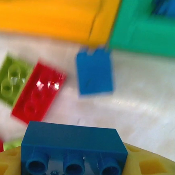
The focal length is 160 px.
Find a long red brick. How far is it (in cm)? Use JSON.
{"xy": [38, 91], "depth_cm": 15.9}
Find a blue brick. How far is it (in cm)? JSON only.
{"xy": [74, 150], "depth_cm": 6.9}
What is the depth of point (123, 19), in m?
0.120
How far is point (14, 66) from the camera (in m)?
0.160
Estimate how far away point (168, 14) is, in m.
0.130
